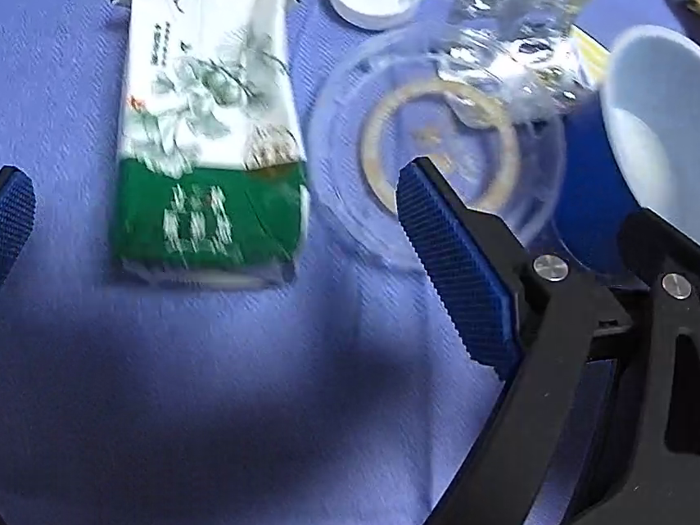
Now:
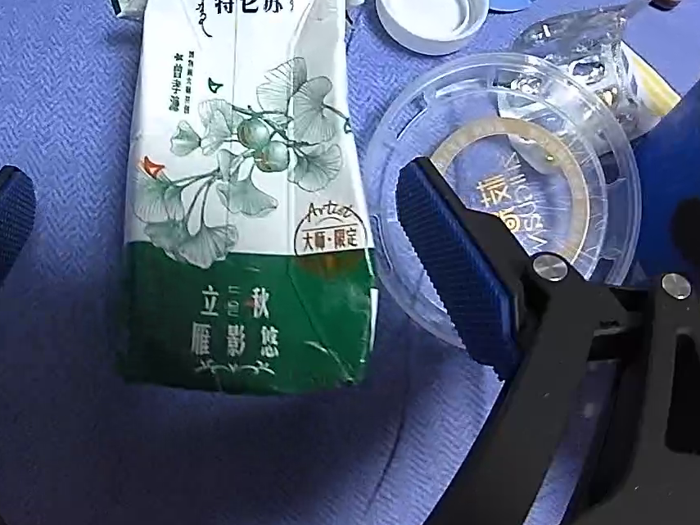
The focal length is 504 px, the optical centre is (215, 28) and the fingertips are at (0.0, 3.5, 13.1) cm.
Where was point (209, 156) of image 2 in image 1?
[180, 96]
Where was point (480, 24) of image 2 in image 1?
[418, 2]
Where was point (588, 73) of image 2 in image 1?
[533, 52]
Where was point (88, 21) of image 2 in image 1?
[89, 11]
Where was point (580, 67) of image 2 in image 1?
[525, 47]
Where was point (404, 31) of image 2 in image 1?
[350, 10]
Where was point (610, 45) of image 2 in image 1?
[559, 31]
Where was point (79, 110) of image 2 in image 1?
[82, 79]
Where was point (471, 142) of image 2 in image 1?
[409, 98]
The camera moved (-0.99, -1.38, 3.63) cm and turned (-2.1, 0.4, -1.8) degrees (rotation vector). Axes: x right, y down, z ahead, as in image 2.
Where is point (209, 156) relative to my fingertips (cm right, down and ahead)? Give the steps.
Match in image 1: (180, 96)
Lens distortion: small
Corrected for the turn = (180, 96) rotated by (2.1, -0.4, 1.8) degrees = (175, 76)
Disparity in y = 76 - 156 = -80 px
Pixels from centre = 76 - 28 = 48 px
Depth = (focal length · move down - pixels from centre · move ahead) / disparity = (504 · (-1.38) - 48 · 3.63) / (-80) = (-695.52 - 174.24) / (-80) = -869.76 / (-80) = 10.9 cm
Right of the camera = (x - centre x) · depth / focal length = (209 - 215) · 10.9 / 504 = -0.1 cm
Down from the camera = (y - centre y) · depth / focal length = (156 - 28) · 10.9 / 504 = 2.8 cm
From the fingertips = (right, down, depth) - fingertips = (-0.1, 2.8, 10.9) - (0.0, 3.5, 13.1) = (-0.1, -0.7, -2.2) cm
Between the fingers? maybe
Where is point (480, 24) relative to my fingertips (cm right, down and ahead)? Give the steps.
Match in image 1: (418, 2)
Lens distortion: too large to triangulate
Depth by eye ≈ 15.6 cm
Right of the camera ≈ 9.1 cm
Down from the camera ≈ -0.2 cm
From the fingertips = (right, down, depth) - fingertips = (9.1, -0.2, 15.6) - (0.0, 3.5, 13.1) = (9.1, -3.7, 2.5) cm
Between the fingers? no
